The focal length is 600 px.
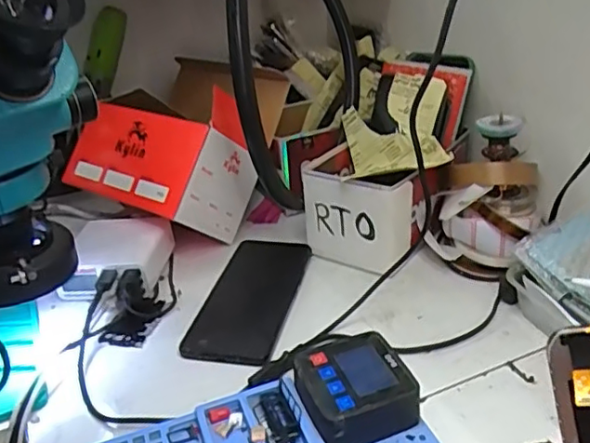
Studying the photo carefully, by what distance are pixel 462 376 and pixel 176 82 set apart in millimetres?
473

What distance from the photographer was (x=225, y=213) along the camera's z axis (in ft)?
2.00

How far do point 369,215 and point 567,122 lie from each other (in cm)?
19.1

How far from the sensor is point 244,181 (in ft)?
2.02

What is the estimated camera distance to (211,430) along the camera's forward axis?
1.307 feet

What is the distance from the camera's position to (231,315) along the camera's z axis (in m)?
0.51

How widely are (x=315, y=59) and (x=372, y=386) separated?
0.47 m

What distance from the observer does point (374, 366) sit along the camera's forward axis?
1.318 feet

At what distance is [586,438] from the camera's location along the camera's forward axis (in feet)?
0.58

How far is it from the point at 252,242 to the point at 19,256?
0.802 feet

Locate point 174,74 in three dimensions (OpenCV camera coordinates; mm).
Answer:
(-142, -173, 716)

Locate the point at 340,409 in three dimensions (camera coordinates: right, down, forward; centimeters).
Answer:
(2.9, 11.8, 37.7)

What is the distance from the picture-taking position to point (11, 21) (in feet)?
0.91

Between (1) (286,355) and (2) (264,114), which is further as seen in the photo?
(2) (264,114)

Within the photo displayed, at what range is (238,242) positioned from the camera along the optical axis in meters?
0.63

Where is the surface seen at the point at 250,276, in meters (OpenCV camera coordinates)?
(-0.042, 0.052, 0.566)

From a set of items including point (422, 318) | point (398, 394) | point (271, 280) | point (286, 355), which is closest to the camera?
point (398, 394)

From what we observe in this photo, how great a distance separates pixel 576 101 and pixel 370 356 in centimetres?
29.4

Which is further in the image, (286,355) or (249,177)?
(249,177)

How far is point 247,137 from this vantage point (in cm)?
56.2

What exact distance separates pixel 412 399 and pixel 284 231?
1.046 feet

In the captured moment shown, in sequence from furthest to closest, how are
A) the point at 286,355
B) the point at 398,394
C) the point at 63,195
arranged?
the point at 63,195 → the point at 286,355 → the point at 398,394

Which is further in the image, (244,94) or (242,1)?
(244,94)
